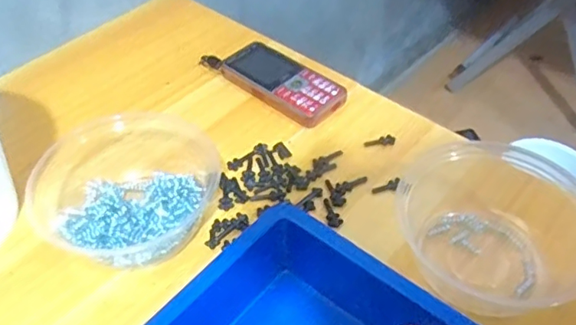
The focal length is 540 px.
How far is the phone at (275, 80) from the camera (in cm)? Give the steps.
Opposite edges: (231, 55), (334, 111)
Physical size across the view ≈ 11.8 cm
Size in pixels = √((334 - 231)² + (111 - 55)²) = 117 px
Distance from the camera = focal length · physical size / size in pixels = 540 · 11.8 / 117 = 54.5 cm
